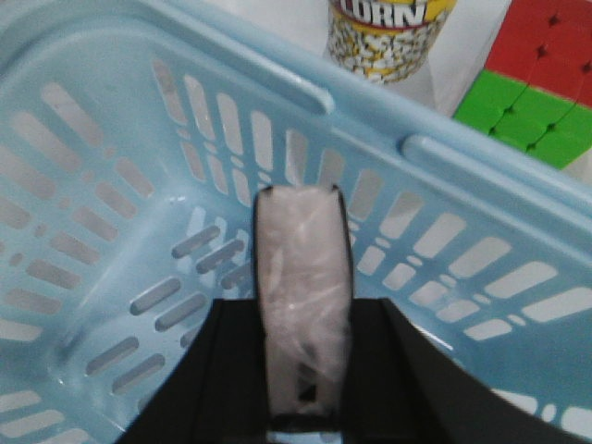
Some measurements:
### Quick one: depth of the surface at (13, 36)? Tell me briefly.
190 mm or so.

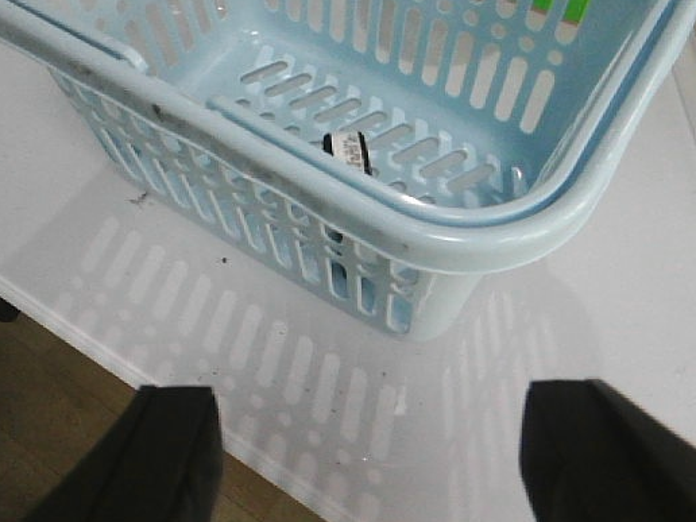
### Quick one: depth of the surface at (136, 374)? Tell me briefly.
397 mm or so.

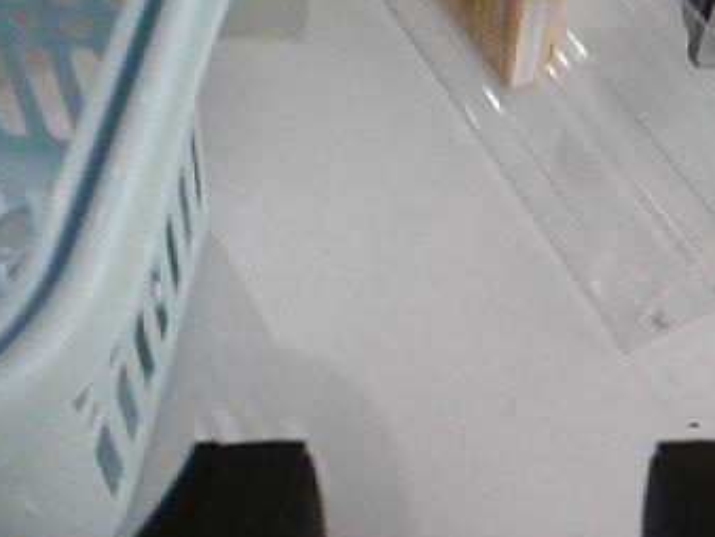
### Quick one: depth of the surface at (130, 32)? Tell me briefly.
255 mm or so.

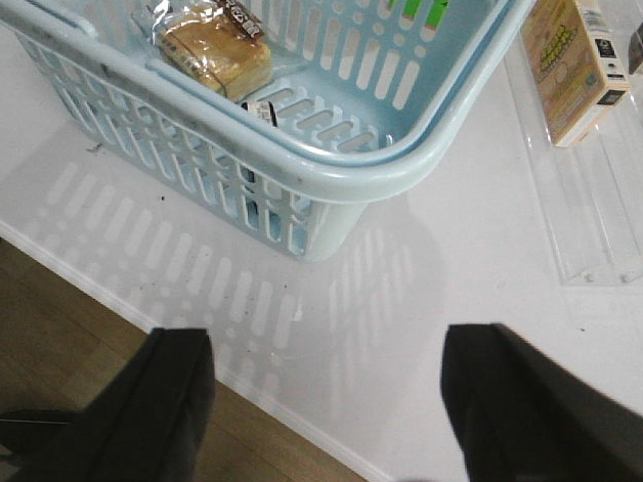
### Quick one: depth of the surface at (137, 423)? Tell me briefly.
83 mm or so.

